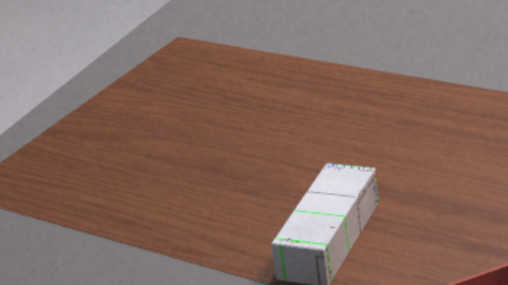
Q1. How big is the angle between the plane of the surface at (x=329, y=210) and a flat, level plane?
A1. 0°

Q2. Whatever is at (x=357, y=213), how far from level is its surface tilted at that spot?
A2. 89°

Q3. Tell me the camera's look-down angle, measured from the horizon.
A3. 29°

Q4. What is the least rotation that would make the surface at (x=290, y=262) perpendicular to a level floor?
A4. 0°

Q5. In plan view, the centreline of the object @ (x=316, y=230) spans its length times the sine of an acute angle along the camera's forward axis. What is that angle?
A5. 67°

